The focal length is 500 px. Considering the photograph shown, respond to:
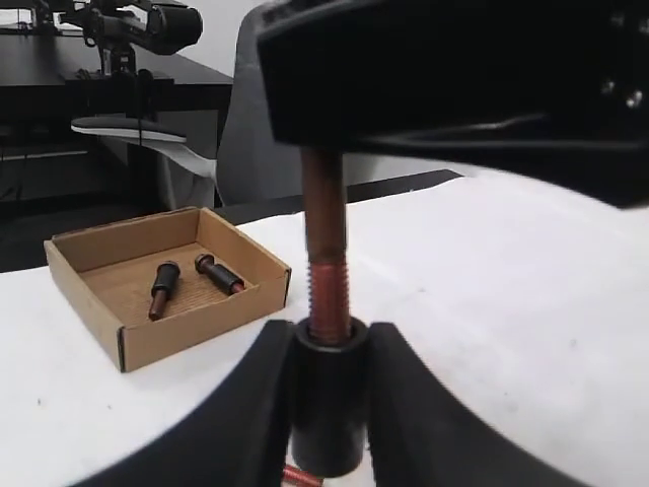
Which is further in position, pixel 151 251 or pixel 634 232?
pixel 634 232

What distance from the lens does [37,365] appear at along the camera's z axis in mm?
352

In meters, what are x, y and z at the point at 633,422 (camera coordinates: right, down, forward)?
(0.225, 0.146, 0.368)

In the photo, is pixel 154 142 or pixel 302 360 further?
pixel 154 142

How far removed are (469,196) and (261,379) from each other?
720 millimetres

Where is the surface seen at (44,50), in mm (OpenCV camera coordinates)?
(-840, -513, 1510)

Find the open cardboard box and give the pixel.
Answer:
(113, 316)

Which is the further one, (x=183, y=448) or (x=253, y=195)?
(x=253, y=195)

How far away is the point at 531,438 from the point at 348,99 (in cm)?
33.7

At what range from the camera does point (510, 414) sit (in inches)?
14.23

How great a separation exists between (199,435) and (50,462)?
0.278 metres

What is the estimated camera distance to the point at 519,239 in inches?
25.20

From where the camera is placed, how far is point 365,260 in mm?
545

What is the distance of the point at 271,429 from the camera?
0.081m

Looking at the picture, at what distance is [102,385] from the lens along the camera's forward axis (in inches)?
13.51

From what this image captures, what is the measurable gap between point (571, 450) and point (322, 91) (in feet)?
1.145

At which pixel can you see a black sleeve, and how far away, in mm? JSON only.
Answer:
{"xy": [327, 406], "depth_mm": 105}

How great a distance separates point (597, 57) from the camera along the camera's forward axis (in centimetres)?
8.0

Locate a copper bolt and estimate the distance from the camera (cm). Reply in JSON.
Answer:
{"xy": [327, 244], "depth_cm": 10.0}

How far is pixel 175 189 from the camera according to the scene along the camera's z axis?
199.1 cm
